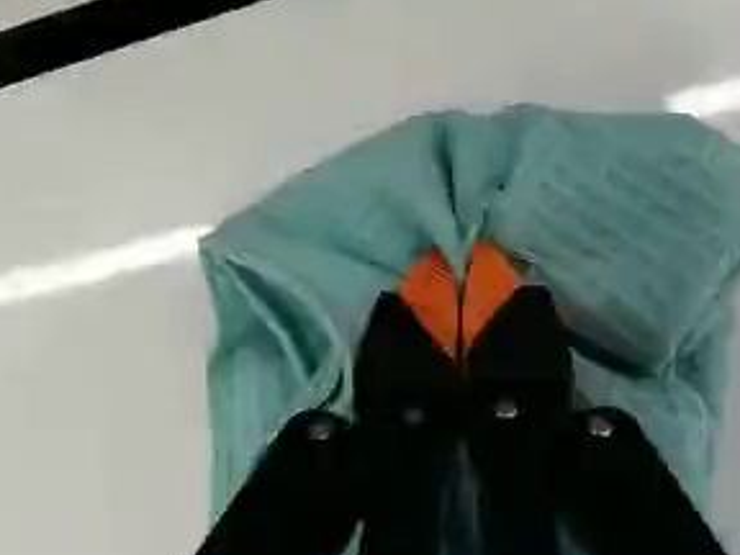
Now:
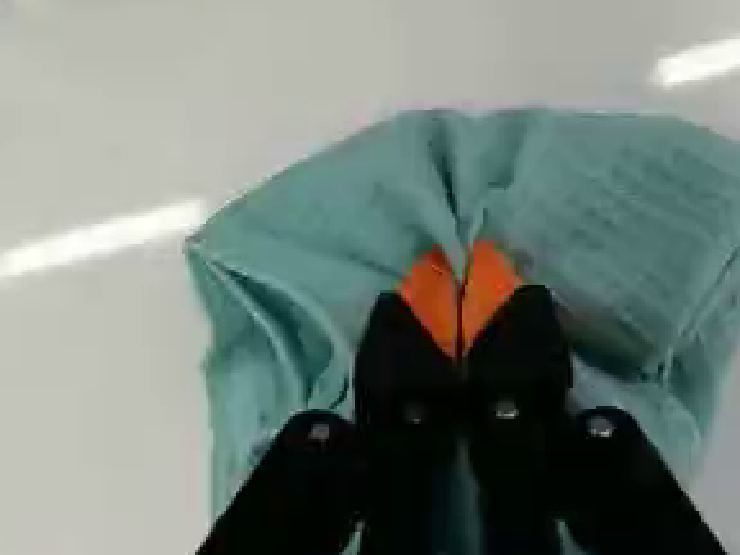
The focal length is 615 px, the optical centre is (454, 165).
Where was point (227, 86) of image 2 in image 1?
[264, 185]
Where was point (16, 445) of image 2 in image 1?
out of view
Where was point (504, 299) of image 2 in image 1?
moved
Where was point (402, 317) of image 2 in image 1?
moved
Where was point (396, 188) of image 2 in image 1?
moved
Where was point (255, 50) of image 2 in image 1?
[294, 147]
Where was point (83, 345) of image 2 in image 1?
[106, 465]
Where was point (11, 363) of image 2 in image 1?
[29, 481]
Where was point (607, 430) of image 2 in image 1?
on the gripper
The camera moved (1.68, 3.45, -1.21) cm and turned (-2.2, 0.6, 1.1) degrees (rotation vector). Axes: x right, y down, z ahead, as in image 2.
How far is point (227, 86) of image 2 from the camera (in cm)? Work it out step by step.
Same point in image 1: (264, 185)
Lens distortion: small
Corrected for the turn = (264, 185) rotated by (2.2, -0.6, -1.1) degrees = (257, 165)
Parallax in y = 165 - 86 = 79 px
Pixels from centre = 165 - 165 = 0 px
Depth = (focal length * move down - pixels from centre * move ahead) / parallax = (615 * 3.45 - 0 * (-1.21)) / 79 = (2121.75 - 0) / 79 = 2121.75 / 79 = 26.9 cm
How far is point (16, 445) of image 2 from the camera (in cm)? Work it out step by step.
Same point in image 1: out of view, so can't triangulate
Depth: about 23.7 cm
